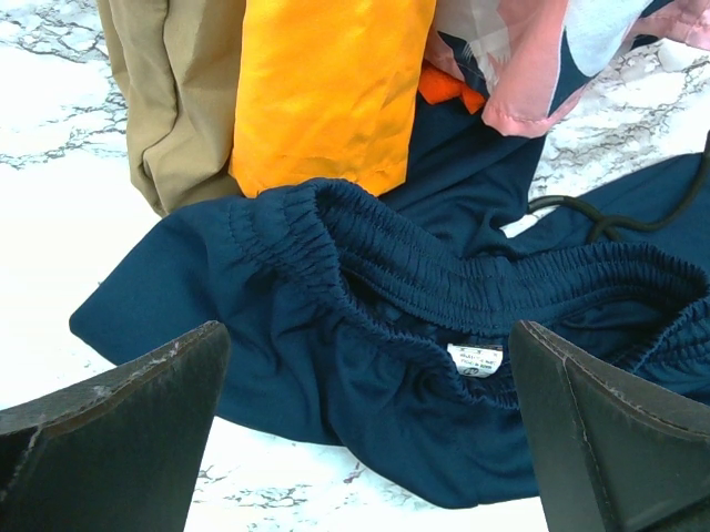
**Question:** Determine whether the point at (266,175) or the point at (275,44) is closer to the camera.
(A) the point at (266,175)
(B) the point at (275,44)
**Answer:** B

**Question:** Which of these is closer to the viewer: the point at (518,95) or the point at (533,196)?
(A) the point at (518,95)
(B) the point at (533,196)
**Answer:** A

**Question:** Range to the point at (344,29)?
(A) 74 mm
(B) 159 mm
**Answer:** B

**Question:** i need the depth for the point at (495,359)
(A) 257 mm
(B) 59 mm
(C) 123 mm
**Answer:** A

